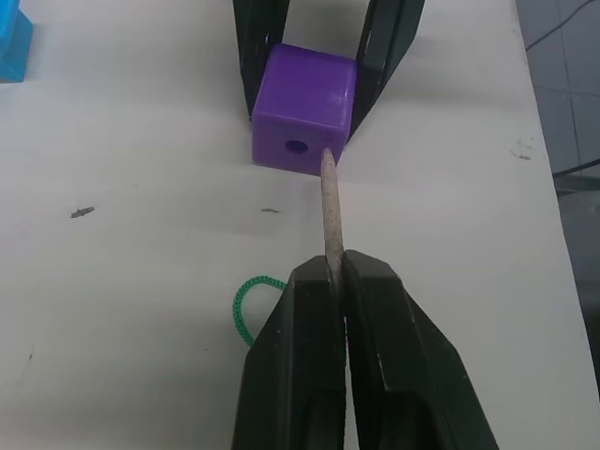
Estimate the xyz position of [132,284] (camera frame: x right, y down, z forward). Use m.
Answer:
(-0.051, 0.018, 0.122)

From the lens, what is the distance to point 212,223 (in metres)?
0.132

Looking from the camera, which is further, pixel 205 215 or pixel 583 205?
pixel 583 205

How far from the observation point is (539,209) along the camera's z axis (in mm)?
142

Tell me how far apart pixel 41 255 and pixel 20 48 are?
0.273 ft

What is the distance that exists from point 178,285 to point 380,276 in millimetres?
68

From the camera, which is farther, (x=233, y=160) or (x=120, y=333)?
(x=233, y=160)

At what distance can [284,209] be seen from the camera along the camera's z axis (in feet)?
0.444

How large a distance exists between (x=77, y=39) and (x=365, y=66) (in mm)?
117

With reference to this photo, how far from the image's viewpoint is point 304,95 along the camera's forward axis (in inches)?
4.80

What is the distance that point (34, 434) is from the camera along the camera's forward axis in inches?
4.16

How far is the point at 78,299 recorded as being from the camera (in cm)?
12.0

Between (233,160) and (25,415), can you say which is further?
(233,160)

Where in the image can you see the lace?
[238,307]

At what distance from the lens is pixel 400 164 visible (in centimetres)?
14.5

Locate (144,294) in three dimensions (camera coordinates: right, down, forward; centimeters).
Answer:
(-4.7, 2.1, 12.1)

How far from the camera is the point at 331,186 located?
11.9cm

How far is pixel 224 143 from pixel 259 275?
0.167ft
